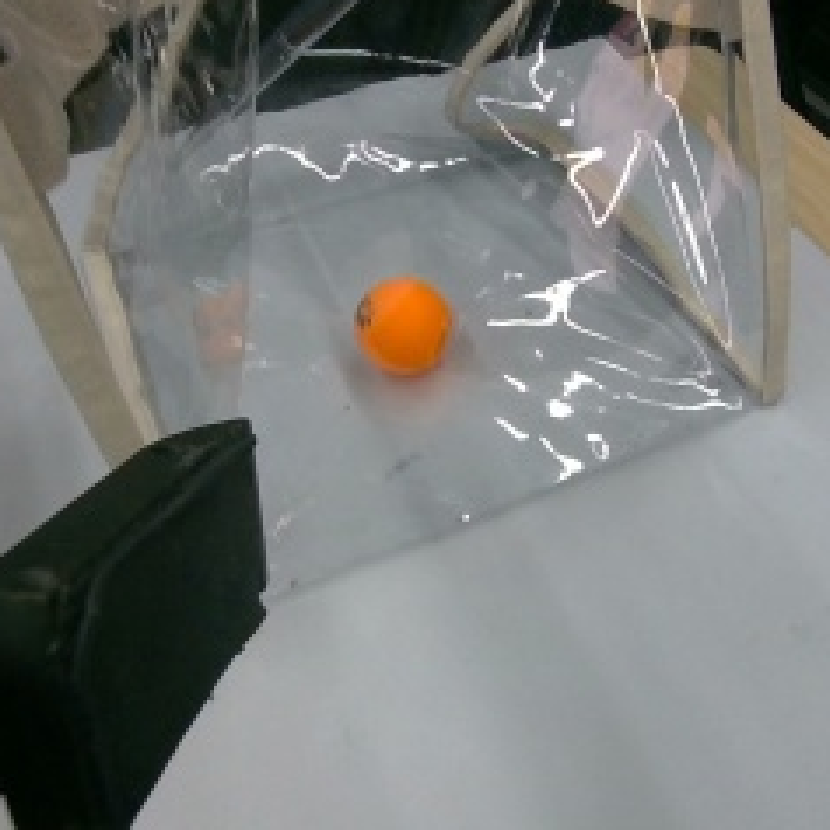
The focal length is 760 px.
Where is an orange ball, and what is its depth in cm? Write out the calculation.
Position in the image: (404, 313)
Endpoints: (404, 278), (404, 372)
Size in pixels = 372 - 278 = 94 px
Physical size ≈ 3.9 cm
Distance from the camera = focal length × physical size / size in pixels = 760 × 3.9 / 94 = 31.5 cm
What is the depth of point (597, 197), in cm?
40.8
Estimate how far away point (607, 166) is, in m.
0.42
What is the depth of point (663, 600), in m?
0.28
